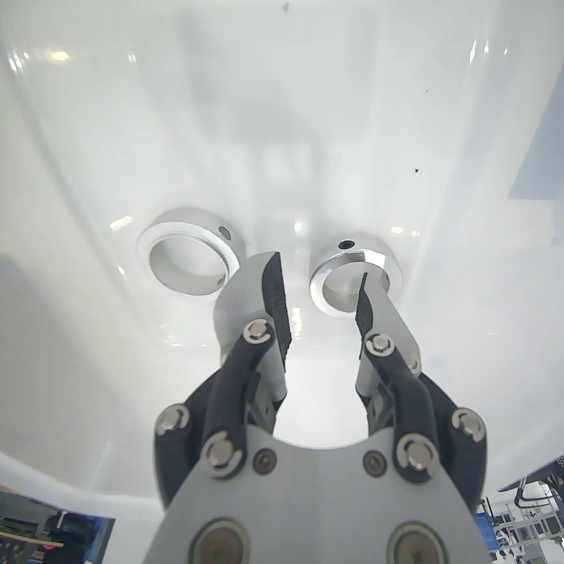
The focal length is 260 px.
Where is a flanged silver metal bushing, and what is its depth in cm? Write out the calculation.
Pixel: (337, 270)
Endpoints: (310, 290), (394, 256)
Apparent size = √((394 - 310)² + (290 - 256)²) = 91 px
Physical size ≈ 4.6 cm
Distance from the camera = focal length · physical size / apparent size = 260 · 4.6 / 91 = 13.1 cm
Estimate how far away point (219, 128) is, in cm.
9.9
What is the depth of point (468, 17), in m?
0.080
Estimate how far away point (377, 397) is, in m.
0.080
